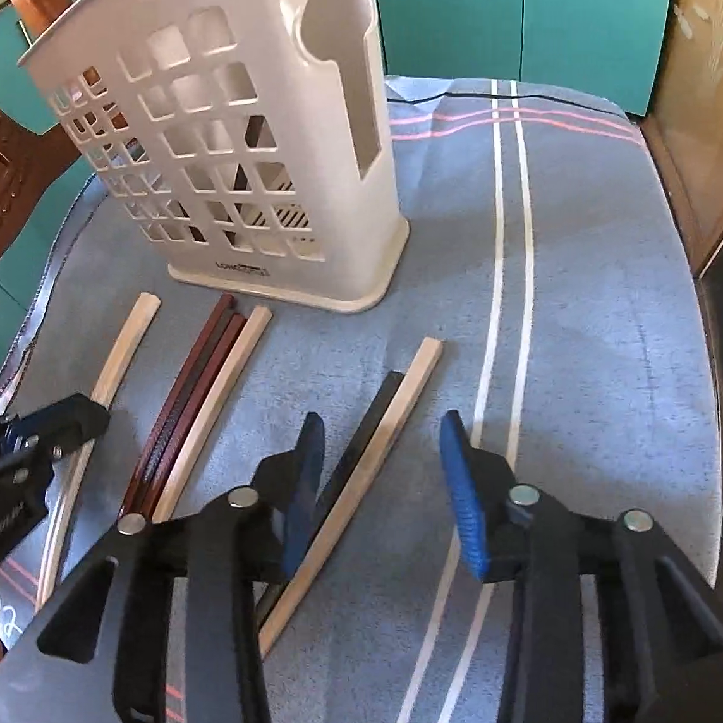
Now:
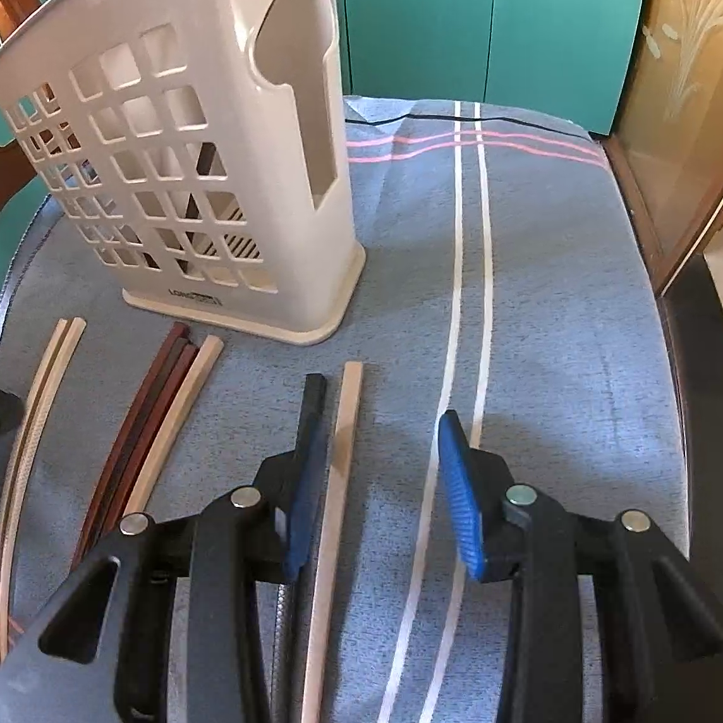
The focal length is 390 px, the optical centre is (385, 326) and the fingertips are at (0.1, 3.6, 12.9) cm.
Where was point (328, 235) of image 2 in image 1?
[374, 206]
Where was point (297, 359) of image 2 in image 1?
[344, 326]
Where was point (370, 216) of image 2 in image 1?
[413, 189]
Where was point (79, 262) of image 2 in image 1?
[119, 242]
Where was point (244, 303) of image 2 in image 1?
[291, 272]
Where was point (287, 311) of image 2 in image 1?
[334, 280]
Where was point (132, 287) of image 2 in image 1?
[178, 261]
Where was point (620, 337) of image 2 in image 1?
[656, 308]
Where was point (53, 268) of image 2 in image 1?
[95, 248]
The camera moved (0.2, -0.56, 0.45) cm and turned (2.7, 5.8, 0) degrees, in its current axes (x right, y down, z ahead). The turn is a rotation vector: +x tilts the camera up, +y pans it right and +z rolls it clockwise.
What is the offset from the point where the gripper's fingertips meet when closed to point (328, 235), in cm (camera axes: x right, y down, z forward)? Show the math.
In image 1: (374, 206)
Lens distortion: too large to triangulate
Estimated depth: about 13.8 cm
Right of the camera = (x - centre x) * depth / focal length = (328 - 385) * 13.8 / 390 = -2.0 cm
Down from the camera = (y - centre y) * depth / focal length = (235 - 326) * 13.8 / 390 = -3.2 cm
From the fingertips = (right, down, depth) - fingertips = (-2.0, -3.2, 13.8) - (0.1, 3.6, 12.9) = (-2.1, -6.8, 0.9) cm
Between the fingers? no
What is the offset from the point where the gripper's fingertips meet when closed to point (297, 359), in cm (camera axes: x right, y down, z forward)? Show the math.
In image 1: (344, 326)
Lens distortion: too large to triangulate
Estimated depth: about 15.2 cm
Right of the camera = (x - centre x) * depth / focal length = (297 - 385) * 15.2 / 390 = -3.4 cm
Down from the camera = (y - centre y) * depth / focal length = (359 - 326) * 15.2 / 390 = 1.3 cm
From the fingertips = (right, down, depth) - fingertips = (-3.4, 1.3, 15.2) - (0.1, 3.6, 12.9) = (-3.5, -2.3, 2.3) cm
Between the fingers? no
